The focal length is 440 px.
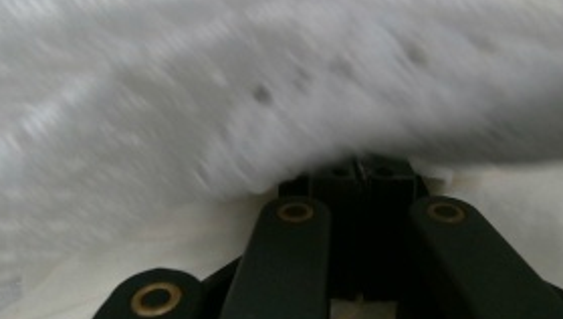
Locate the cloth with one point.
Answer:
(174, 47)

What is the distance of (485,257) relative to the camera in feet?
0.21

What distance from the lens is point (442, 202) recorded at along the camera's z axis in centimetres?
7.7

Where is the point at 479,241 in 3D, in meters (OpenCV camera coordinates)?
(0.031, 0.013, 0.068)

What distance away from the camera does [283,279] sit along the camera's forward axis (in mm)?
63

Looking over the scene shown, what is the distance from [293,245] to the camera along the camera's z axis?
69mm

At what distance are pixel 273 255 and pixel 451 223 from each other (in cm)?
3.0

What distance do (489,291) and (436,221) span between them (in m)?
0.02

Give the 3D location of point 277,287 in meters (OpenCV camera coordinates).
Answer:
(0.000, 0.018, 0.061)

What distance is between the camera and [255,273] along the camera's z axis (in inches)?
2.49

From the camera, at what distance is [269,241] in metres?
0.07

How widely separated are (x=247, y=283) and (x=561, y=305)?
0.04m

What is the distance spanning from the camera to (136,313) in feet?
0.19

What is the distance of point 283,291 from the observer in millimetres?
61
